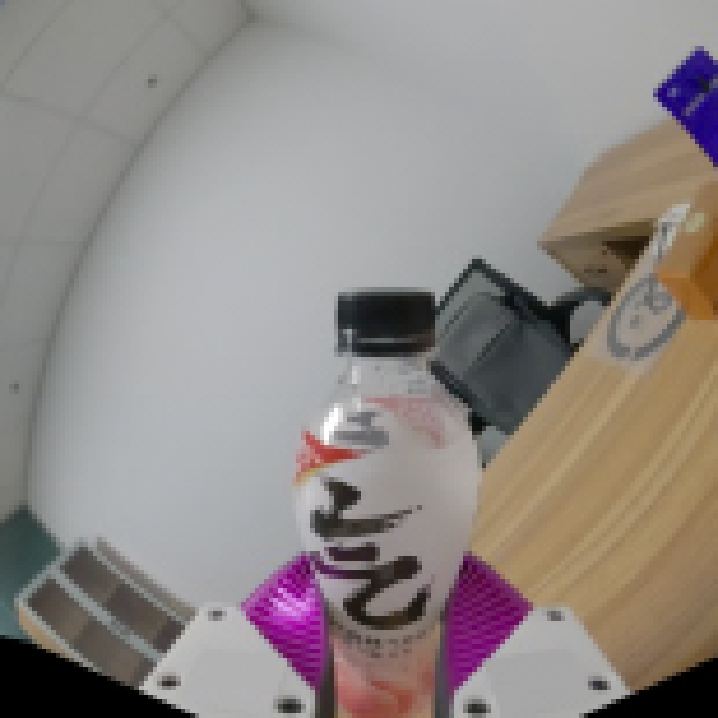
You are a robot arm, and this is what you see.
1. Give the depth of the point at [187, 502] relative to the camera. (Unit: feet) Roughly is fine.
6 ft
2. Tell me the distance between the camera and the point at [90, 419]. (Unit: feet) Roughly is fine.
6 ft
3. Compute the depth difference, the point at [280, 562] minus the point at [377, 530]. (Unit: feet) Roughly is fine.
6 ft
4. Measure how far the point at [215, 363] and the point at [108, 465] are from each other. (Unit: feet) Roughly is fine.
3 ft
